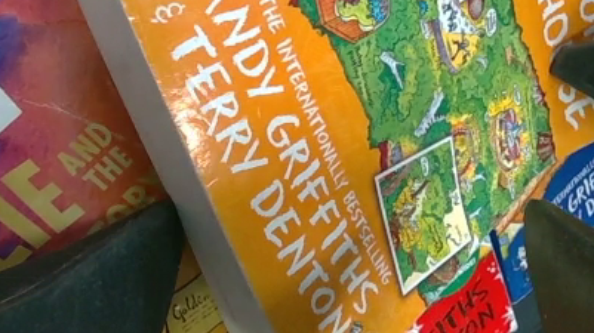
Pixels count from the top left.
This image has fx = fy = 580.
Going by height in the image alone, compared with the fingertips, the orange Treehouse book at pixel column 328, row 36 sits higher.
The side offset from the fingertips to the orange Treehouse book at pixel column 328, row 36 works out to 5 mm left.
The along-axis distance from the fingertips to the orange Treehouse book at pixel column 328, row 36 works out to 30 mm.
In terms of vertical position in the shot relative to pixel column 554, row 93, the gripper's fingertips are further down.
